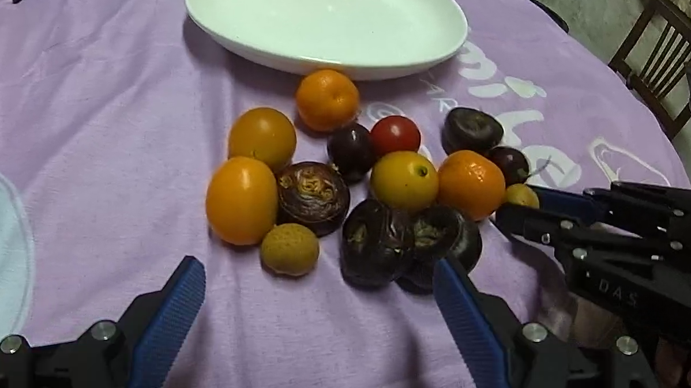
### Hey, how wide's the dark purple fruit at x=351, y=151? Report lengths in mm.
Somewhere near 24 millimeters.

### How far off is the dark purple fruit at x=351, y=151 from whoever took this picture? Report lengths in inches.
I'd estimate 7.3 inches.

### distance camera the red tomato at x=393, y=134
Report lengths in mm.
Looks like 198 millimeters.

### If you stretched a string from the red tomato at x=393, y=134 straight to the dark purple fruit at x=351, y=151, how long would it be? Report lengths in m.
It comes to 0.030 meters.

